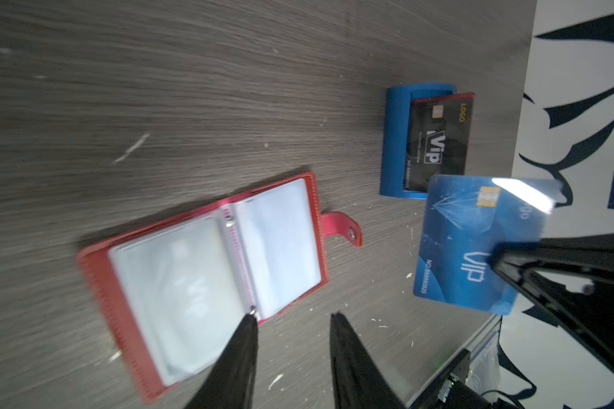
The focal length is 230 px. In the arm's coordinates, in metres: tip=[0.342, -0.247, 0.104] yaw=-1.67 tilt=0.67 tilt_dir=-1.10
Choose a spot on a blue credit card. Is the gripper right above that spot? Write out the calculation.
Blue credit card: pixel (482, 212)
Where the gripper would land: (224, 267)
Error right in the picture ≈ 0.111 m
Error up in the picture ≈ 0.039 m
Picture right, in the arm's axes = (cos(yaw), sin(yaw)) = (cos(-1.67), sin(-1.67)) = (-0.099, -0.995)
Picture up, in the arm's axes = (-sin(yaw), cos(yaw)) = (0.995, -0.099)
Move = error right × picture right + error up × picture up = 0.111 × (-0.099, -0.995) + 0.039 × (0.995, -0.099) = (0.028, -0.114) m
Target = tip + move = (0.342, -0.247) + (0.028, -0.114) = (0.370, -0.361) m
Distance to move = √(0.028² + (-0.114)²) = 0.117 m
Lined up (within 0.02 m)? 0.117 ≥ 0.02, so no
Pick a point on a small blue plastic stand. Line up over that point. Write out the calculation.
Small blue plastic stand: pixel (402, 95)
Where the gripper would land: (224, 267)
Error right in the picture ≈ 0.171 m
Error up in the picture ≈ 0.128 m
Picture right, in the arm's axes = (cos(yaw), sin(yaw)) = (cos(-1.67), sin(-1.67)) = (-0.099, -0.995)
Picture up, in the arm's axes = (-sin(yaw), cos(yaw)) = (0.995, -0.099)
Move = error right × picture right + error up × picture up = 0.171 × (-0.099, -0.995) + 0.128 × (0.995, -0.099) = (0.110, -0.183) m
Target = tip + move = (0.342, -0.247) + (0.110, -0.183) = (0.452, -0.430) m
Distance to move = √(0.110² + (-0.183)²) = 0.214 m
Lined up to begin with (within 0.02 m)? 0.214 ≥ 0.02, so no
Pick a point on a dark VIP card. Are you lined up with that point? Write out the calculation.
Dark VIP card: pixel (440, 116)
Where the gripper would land: (224, 267)
Error right in the picture ≈ 0.192 m
Error up in the picture ≈ 0.107 m
Picture right, in the arm's axes = (cos(yaw), sin(yaw)) = (cos(-1.67), sin(-1.67)) = (-0.099, -0.995)
Picture up, in the arm's axes = (-sin(yaw), cos(yaw)) = (0.995, -0.099)
Move = error right × picture right + error up × picture up = 0.192 × (-0.099, -0.995) + 0.107 × (0.995, -0.099) = (0.087, -0.202) m
Target = tip + move = (0.342, -0.247) + (0.087, -0.202) = (0.429, -0.449) m
Distance to move = √(0.087² + (-0.202)²) = 0.220 m
Lined up (within 0.02 m)? 0.220 ≥ 0.02, so no
